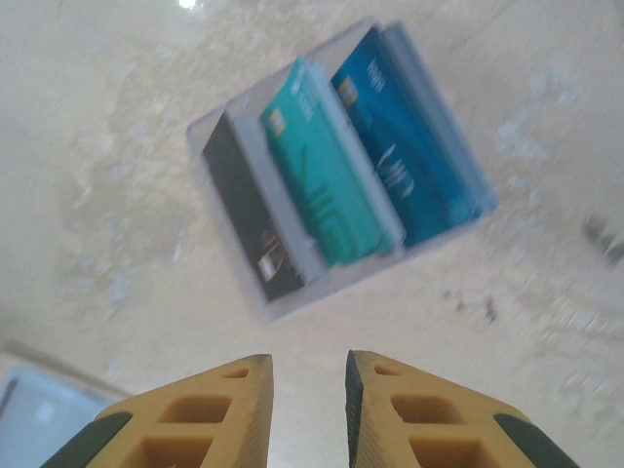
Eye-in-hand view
Q: Which side of the teal credit card located at (338, 195), right or left in the image, would need padding to protect it from a sideways knock against the thin credit card located at (432, 200)?
A: right
Q: Suppose the picture is mirrored left-to-right. Is the thin credit card located at (432, 200) then to the right or left of the teal credit card located at (338, 195)?
A: left
